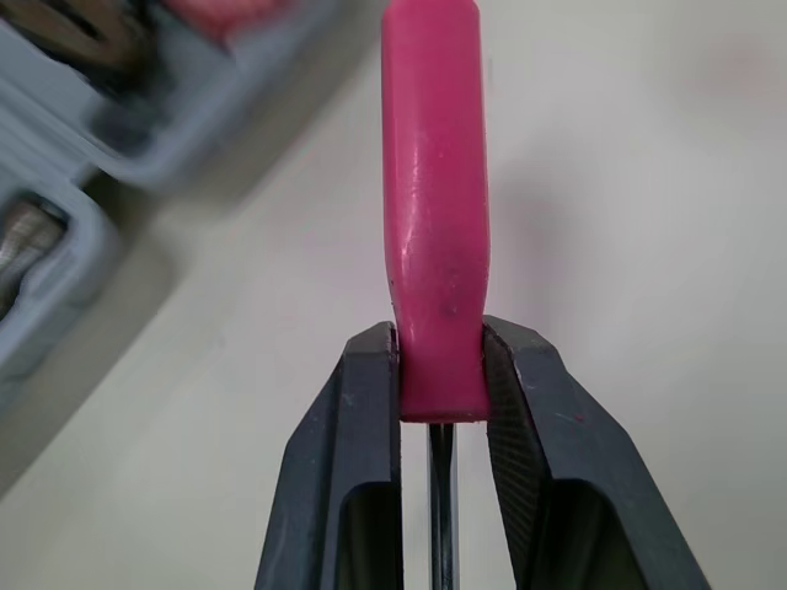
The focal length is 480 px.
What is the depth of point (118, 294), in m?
0.147
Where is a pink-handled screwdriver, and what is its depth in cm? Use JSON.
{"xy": [433, 186], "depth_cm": 9.0}
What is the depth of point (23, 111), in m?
0.144
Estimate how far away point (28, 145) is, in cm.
14.2
